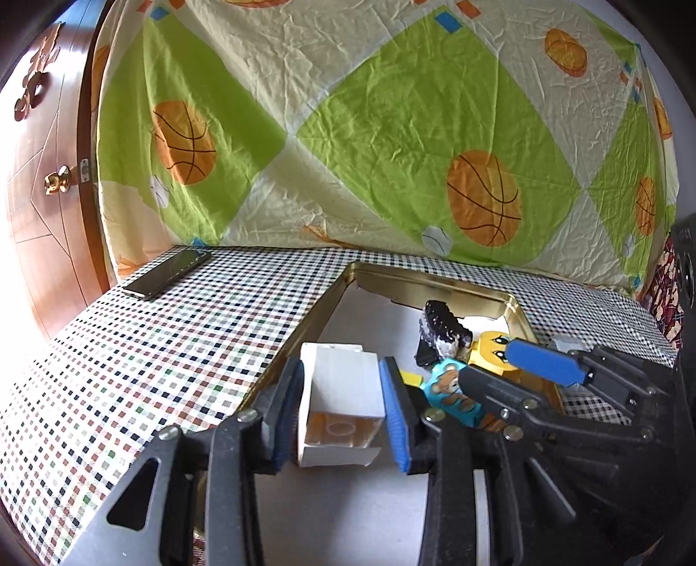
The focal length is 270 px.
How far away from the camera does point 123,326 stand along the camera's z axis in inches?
9.43

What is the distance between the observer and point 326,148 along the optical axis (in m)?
0.358

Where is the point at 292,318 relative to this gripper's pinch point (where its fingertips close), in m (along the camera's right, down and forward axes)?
(-0.052, -0.012, 0.155)

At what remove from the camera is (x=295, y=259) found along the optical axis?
42.6 centimetres

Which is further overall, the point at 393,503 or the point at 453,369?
the point at 453,369

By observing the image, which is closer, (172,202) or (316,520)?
(316,520)

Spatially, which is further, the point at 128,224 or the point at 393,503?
the point at 128,224

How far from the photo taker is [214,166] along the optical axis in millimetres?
369

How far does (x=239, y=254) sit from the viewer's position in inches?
17.16

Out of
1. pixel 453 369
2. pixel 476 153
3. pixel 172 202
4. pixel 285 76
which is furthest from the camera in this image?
pixel 172 202

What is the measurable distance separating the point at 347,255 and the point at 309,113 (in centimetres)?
24.2

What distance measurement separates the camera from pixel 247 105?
323 mm

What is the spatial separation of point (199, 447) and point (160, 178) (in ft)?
1.611

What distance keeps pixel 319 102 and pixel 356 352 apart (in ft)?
1.201

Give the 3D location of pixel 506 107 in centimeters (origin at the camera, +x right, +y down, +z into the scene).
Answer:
(26.8, -30.6, 28.2)

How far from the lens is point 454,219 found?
39.2 cm

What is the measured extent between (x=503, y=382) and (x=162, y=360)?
0.879ft

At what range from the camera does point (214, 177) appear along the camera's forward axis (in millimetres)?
378

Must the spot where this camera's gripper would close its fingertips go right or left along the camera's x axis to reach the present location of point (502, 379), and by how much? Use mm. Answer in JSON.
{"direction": "right", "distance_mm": 78}

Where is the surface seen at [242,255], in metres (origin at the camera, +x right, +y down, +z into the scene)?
(-0.169, -0.073, 0.432)

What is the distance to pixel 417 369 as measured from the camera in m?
0.220

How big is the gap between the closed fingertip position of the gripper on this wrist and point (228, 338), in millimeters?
162

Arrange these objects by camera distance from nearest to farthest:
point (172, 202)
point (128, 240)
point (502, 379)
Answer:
point (502, 379) < point (172, 202) < point (128, 240)

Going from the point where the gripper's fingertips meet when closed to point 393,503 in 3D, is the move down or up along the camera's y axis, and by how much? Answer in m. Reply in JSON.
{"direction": "down", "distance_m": 0.084}

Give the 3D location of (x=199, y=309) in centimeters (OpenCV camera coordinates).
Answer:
(-16.7, 1.4, 28.6)

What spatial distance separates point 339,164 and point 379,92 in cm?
13.2

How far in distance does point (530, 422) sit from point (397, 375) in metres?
0.059
